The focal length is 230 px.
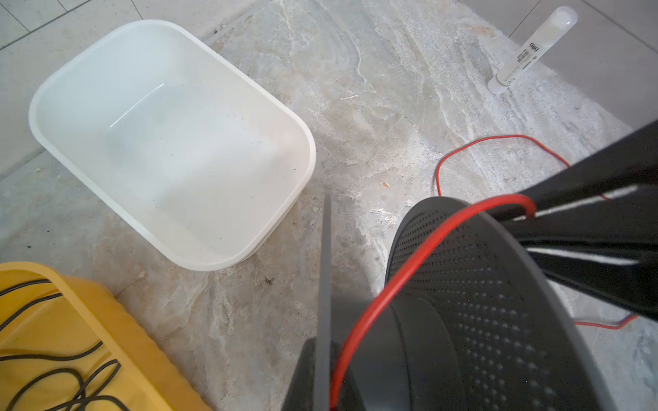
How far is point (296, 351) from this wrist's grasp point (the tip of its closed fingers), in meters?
0.157

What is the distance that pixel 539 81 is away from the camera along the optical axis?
1.161 ft

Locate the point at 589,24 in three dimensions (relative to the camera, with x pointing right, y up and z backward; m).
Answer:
(0.422, 0.281, -0.358)

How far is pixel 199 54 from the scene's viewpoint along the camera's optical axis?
0.244m

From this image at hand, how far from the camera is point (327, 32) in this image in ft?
1.119

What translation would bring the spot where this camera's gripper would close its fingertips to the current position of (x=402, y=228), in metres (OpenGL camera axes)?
(0.064, 0.044, -0.076)

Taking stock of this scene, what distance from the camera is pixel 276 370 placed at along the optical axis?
0.737 feet

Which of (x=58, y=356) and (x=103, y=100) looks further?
(x=103, y=100)

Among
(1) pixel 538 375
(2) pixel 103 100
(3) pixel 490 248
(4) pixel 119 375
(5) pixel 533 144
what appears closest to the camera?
(1) pixel 538 375

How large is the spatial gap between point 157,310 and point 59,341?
84 millimetres

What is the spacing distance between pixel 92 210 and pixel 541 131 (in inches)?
22.92

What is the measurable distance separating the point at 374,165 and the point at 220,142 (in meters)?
0.191

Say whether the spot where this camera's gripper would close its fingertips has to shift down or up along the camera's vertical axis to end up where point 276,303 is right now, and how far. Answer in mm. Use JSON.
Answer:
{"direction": "down", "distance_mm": 32}

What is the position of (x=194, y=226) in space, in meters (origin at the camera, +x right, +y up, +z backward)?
(-0.134, -0.008, -0.250)

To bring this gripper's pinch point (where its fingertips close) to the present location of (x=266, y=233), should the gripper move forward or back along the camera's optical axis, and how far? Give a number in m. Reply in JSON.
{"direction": "forward", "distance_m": 0.099}

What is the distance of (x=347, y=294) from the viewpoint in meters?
0.248

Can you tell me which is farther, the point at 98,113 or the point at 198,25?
the point at 198,25

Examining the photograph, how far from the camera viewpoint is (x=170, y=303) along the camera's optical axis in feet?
0.759

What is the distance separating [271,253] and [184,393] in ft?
0.429

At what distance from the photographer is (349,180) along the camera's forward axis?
284mm

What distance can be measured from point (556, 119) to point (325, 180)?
1.179ft

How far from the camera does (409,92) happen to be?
0.326m

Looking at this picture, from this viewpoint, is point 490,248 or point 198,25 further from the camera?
point 198,25

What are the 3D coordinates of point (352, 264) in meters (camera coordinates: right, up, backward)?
(0.039, -0.048, -0.258)

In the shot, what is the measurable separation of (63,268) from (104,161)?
10.9 centimetres

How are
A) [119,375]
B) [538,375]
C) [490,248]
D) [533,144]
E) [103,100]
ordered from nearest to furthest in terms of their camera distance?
[538,375] → [490,248] → [119,375] → [103,100] → [533,144]

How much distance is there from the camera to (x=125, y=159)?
259mm
